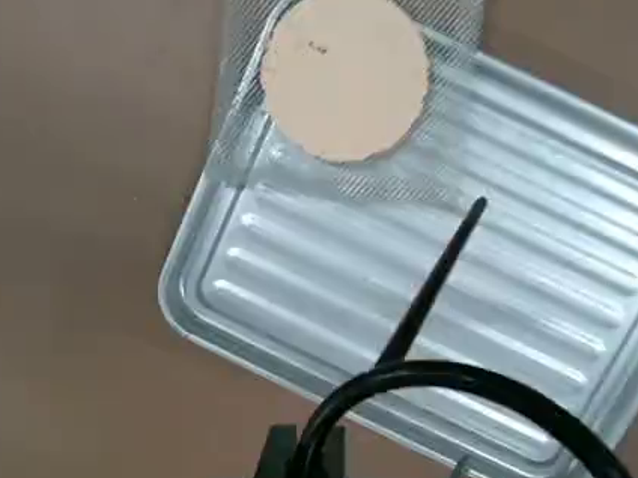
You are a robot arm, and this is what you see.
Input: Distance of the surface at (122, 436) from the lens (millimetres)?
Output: 349 millimetres
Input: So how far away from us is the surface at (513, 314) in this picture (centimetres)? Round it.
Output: 31 centimetres
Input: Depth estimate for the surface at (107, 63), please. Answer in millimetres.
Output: 325 millimetres
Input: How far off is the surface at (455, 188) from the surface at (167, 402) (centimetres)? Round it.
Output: 21 centimetres
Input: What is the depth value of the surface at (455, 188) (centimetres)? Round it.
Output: 30 centimetres
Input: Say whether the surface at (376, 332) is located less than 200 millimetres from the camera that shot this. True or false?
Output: False
